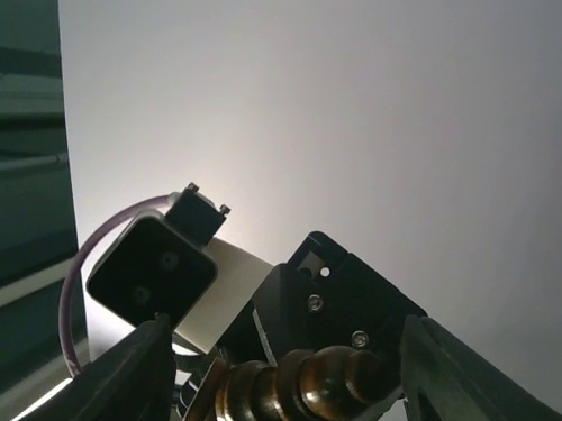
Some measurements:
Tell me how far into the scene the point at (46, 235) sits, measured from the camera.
About 267.8 centimetres

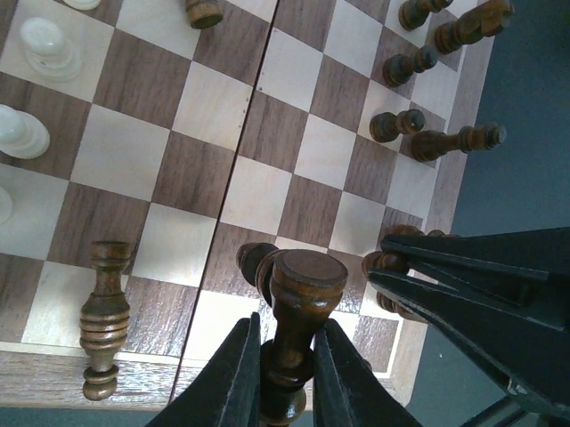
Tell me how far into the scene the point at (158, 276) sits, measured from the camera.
About 14.4 centimetres

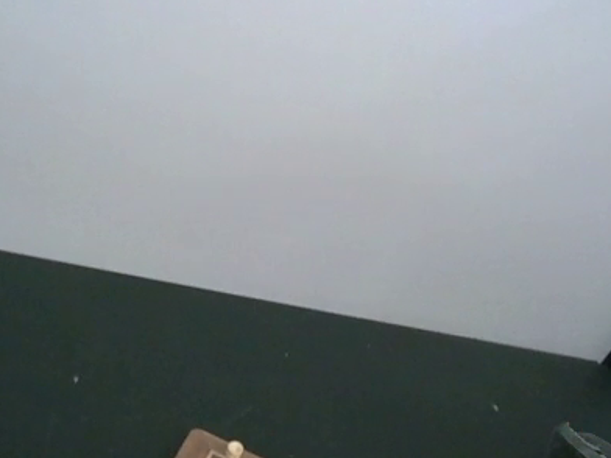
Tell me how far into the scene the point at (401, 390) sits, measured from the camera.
About 74.1 centimetres

